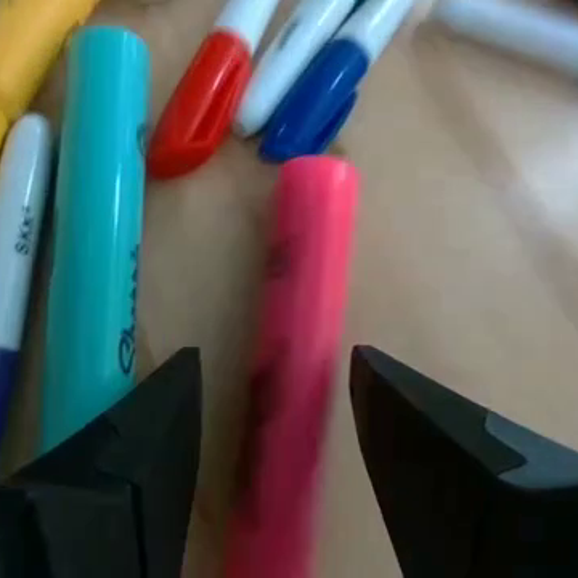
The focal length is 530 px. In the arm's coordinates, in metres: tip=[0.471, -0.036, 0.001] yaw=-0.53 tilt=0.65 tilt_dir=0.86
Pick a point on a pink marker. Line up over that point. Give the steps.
Pink marker: pixel (291, 328)
Going straight down, the gripper lands at: (285, 376)
Offset right in the image ≈ 0.000 m
Offset up in the image ≈ 0.008 m
Image right, in the arm's axes = (cos(yaw), sin(yaw)) = (cos(-0.53), sin(-0.53)) = (0.863, -0.506)
Image up, in the arm's axes = (-sin(yaw), cos(yaw)) = (0.506, 0.863)
Move = offset right * image right + offset up * image up = 0.000 * (0.863, -0.506) + 0.008 * (0.506, 0.863) = (0.004, 0.007) m
Goal = tip + move = (0.471, -0.036) + (0.004, 0.007) = (0.475, -0.029) m
Length of the move = sqrt(0.004^2 + 0.007^2) = 0.008 m
Lined up to begin with (within 0.02 m)? 0.008 < 0.02, so yes
